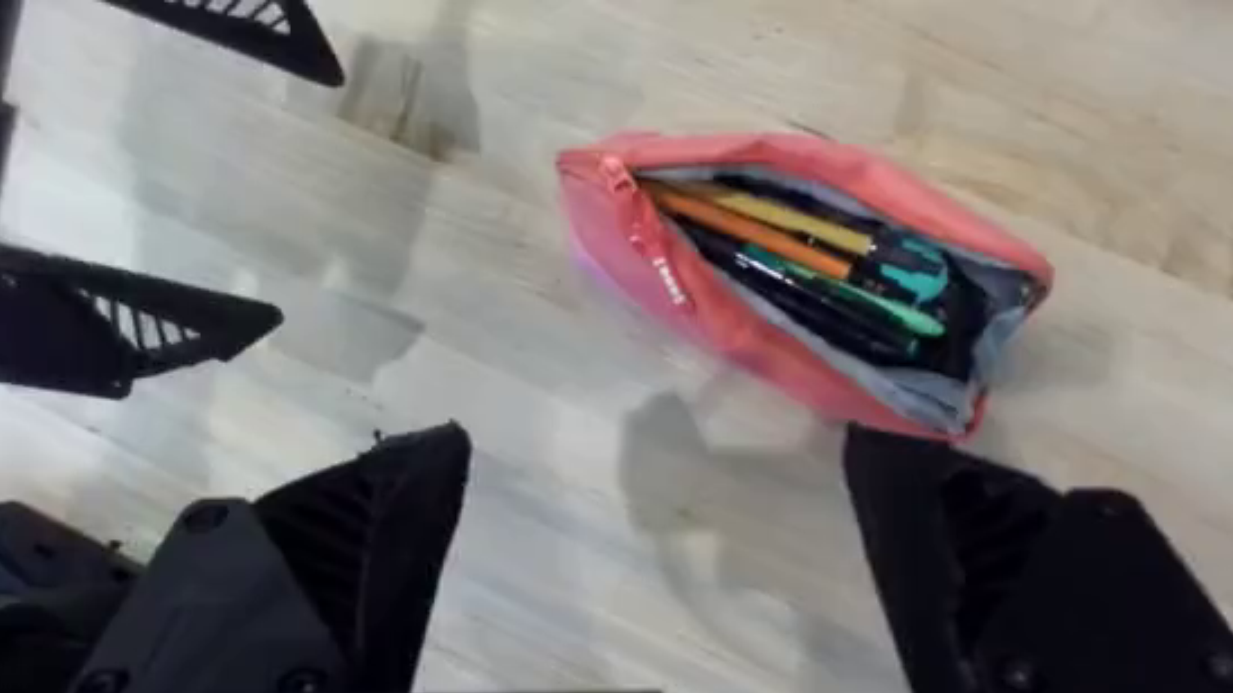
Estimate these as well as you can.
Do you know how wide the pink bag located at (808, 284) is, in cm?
10.3 cm
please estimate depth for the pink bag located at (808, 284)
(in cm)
39.1 cm
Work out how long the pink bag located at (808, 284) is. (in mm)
208 mm
